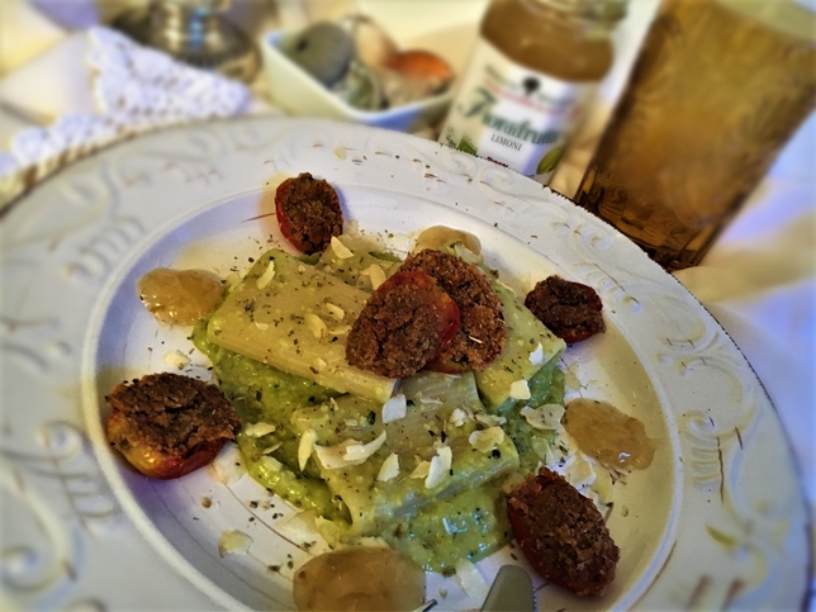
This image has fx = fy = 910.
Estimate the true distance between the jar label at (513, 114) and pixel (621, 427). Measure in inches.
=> 10.2 inches
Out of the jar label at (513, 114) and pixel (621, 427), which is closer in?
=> the jar label at (513, 114)
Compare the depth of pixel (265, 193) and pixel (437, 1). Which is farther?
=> pixel (265, 193)
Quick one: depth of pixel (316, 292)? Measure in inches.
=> 24.9 inches
